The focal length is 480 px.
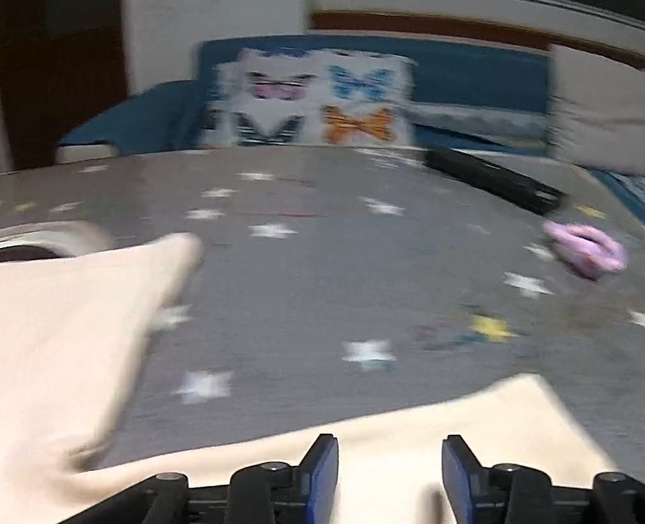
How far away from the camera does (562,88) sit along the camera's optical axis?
155.0 cm

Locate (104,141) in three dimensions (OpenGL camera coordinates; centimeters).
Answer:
(-62.7, 35.5, -123.0)

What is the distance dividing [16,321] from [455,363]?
29.0 cm

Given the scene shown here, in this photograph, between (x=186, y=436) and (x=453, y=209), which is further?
(x=453, y=209)

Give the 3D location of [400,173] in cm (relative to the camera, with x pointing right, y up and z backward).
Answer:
(7.8, 9.2, -47.7)

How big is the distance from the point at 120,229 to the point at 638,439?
0.412 metres

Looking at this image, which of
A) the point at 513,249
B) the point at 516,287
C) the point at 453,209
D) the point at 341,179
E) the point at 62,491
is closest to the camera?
the point at 62,491

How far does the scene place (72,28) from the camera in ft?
6.351

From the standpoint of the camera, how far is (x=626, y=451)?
7.01 inches

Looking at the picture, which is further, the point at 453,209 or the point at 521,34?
the point at 521,34

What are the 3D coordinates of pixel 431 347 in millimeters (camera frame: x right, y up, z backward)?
(59, -46, -251)

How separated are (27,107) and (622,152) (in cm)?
276.6

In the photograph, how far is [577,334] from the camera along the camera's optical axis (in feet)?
0.834

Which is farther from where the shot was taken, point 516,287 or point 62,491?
point 516,287

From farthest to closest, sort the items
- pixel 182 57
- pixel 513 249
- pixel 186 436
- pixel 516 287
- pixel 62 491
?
pixel 182 57, pixel 513 249, pixel 516 287, pixel 186 436, pixel 62 491

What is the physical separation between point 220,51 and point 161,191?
1502 mm

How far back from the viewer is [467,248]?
0.342 meters

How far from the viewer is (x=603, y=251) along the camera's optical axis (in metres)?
0.320

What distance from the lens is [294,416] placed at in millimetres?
213

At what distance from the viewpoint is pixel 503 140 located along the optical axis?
1.684 meters

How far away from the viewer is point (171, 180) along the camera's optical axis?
48.2 centimetres

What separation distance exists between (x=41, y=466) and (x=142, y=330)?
0.339 feet

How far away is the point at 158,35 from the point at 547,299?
6.723 feet
